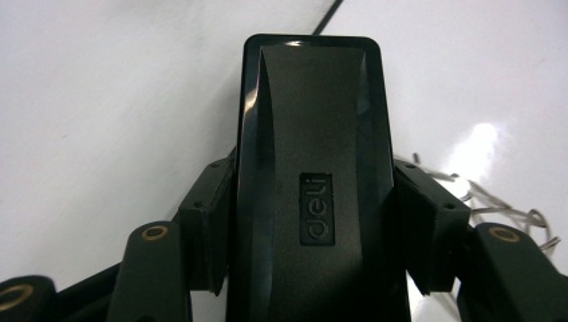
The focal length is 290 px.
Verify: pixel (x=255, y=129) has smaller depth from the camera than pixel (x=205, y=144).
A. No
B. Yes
B
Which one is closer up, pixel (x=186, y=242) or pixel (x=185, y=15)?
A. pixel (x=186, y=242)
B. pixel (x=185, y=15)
A
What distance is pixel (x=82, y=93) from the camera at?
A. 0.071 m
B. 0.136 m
B
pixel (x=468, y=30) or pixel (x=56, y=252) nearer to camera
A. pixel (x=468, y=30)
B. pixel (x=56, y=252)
B
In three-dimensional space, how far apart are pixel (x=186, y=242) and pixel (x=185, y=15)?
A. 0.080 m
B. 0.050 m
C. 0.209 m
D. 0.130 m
D
